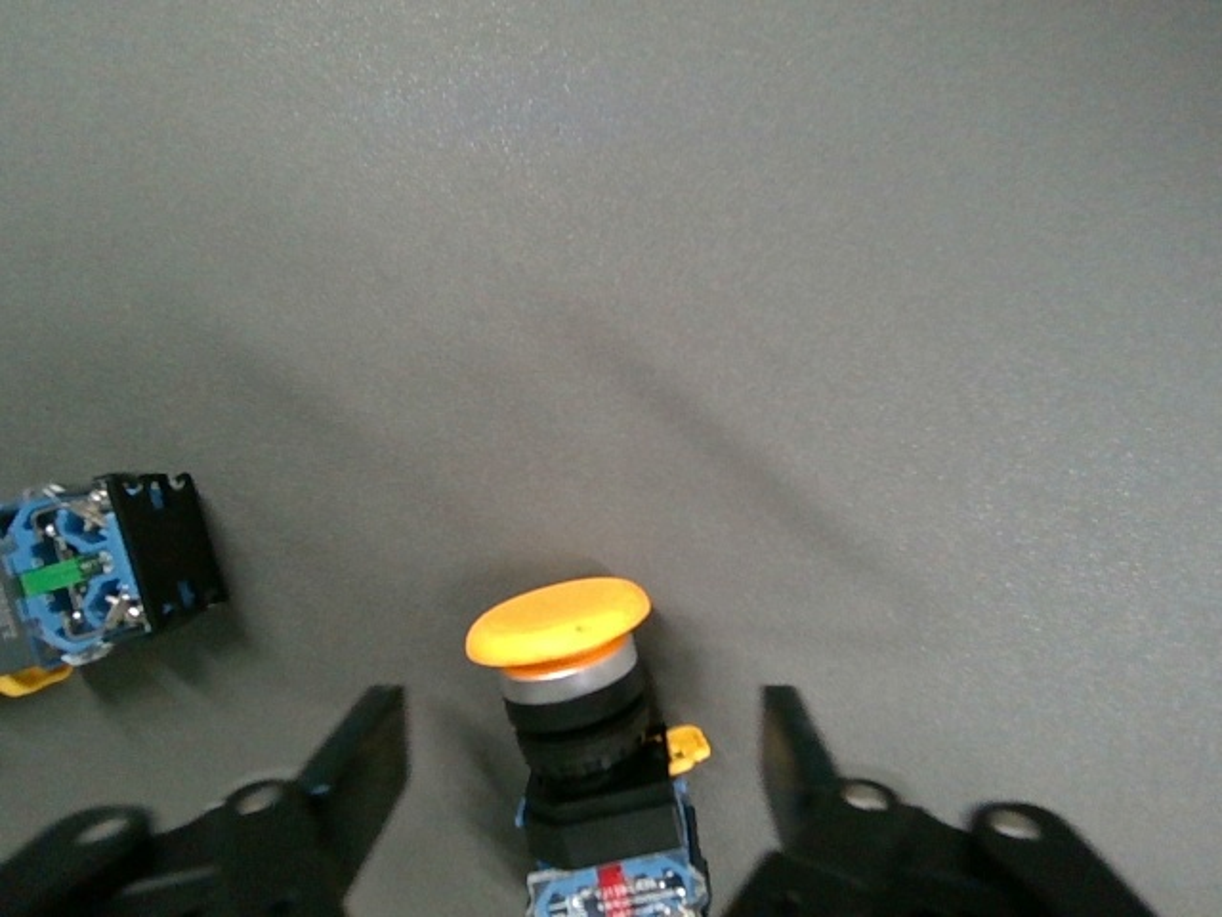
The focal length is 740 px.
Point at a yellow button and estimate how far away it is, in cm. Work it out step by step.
Position in the image: (569, 619)
Edge pixels: (466, 641), (649, 603)
Size in pixels = sqrt((649 - 466)^2 + (641 - 603)^2) = 187 px
Actual size: about 3.8 cm
Depth = focal length * actual size / size in pixels = 740 * 3.8 / 187 = 15.0 cm
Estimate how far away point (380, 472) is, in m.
0.173
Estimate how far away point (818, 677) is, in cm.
17.4
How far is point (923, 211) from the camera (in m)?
0.169
